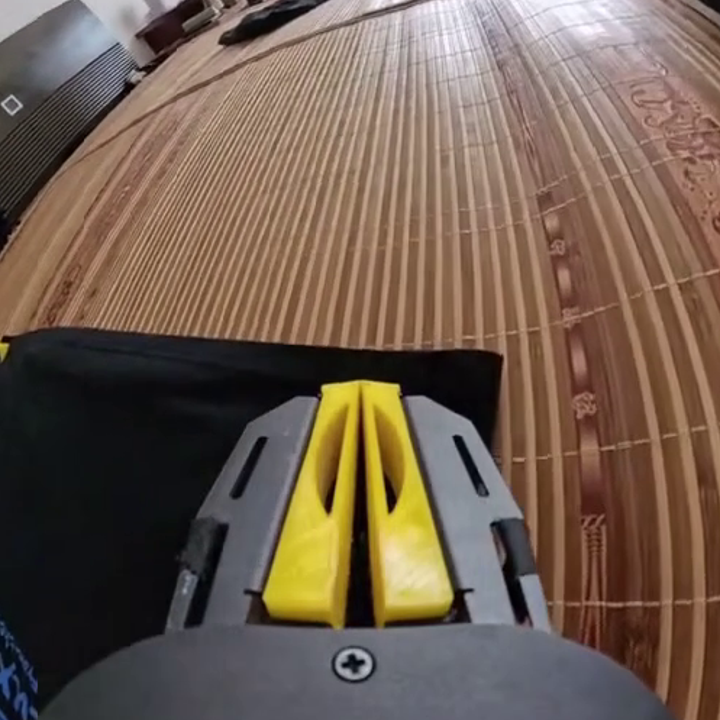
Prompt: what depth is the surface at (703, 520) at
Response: Relative to the camera, the surface at (703, 520) sits at a depth of 0.134 metres.

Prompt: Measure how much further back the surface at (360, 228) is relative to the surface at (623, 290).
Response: The camera's distance to the surface at (360, 228) is greater than its distance to the surface at (623, 290) by 0.134 metres.

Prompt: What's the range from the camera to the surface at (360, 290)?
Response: The scene depth at the surface at (360, 290) is 0.301 metres.

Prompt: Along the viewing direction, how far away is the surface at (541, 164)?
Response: The surface at (541, 164) appears at a camera distance of 0.282 metres.

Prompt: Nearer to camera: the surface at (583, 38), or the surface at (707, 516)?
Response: Between the surface at (583, 38) and the surface at (707, 516), the one that comes first in depth is the surface at (707, 516).

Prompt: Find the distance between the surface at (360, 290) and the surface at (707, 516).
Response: The distance of the surface at (360, 290) from the surface at (707, 516) is about 0.257 metres.

